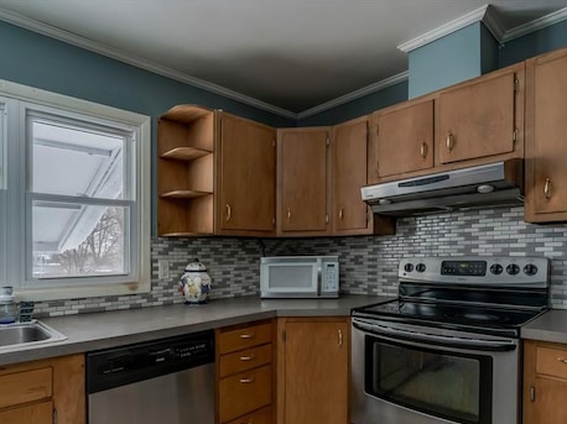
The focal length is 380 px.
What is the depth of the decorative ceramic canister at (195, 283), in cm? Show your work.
Endpoints: (195, 258), (195, 303)
Physical size ≈ 30.4 cm
Size in pixels = 303 − 258 = 45 px
Distance from the camera = focal length × physical size ÷ size in pixels = 380 × 30.4 ÷ 45 = 256.7 cm
